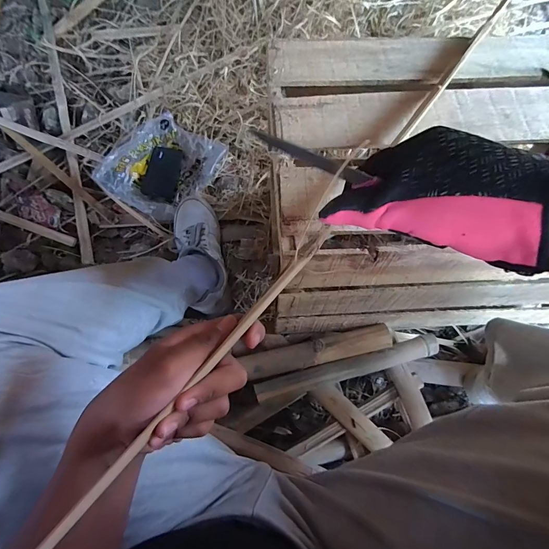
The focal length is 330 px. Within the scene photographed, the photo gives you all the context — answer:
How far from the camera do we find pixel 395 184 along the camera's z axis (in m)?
0.218

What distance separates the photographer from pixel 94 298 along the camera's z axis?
1.449 feet

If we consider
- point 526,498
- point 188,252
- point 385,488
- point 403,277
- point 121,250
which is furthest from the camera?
point 121,250

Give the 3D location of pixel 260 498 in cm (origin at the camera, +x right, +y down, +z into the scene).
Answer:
(-1.7, 27.2, 38.5)

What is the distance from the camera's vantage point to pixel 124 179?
31.59 inches

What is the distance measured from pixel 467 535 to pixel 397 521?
6.4 centimetres

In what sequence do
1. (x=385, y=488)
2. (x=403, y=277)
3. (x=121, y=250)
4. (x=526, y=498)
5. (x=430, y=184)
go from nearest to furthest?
1. (x=430, y=184)
2. (x=526, y=498)
3. (x=385, y=488)
4. (x=403, y=277)
5. (x=121, y=250)

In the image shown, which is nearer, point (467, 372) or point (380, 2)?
point (467, 372)

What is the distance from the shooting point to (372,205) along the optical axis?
8.75 inches

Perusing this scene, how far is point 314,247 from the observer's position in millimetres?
292

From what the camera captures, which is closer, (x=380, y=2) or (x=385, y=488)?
(x=385, y=488)

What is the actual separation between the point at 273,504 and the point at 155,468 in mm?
144

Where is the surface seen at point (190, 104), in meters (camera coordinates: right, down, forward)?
(-0.223, -0.449, 0.882)

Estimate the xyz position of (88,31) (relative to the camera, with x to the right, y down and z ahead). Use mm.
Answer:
(-560, -728, 1004)

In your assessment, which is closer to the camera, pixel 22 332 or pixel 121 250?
pixel 22 332

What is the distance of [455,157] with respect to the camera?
0.669 feet

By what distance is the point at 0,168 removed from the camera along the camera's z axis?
864mm

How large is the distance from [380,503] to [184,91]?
0.974 metres

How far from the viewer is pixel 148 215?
78.8cm

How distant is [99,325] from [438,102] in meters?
0.535

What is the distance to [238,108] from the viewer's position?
0.869 metres

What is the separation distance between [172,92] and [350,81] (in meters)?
0.614

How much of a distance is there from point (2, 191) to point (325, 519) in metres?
1.009
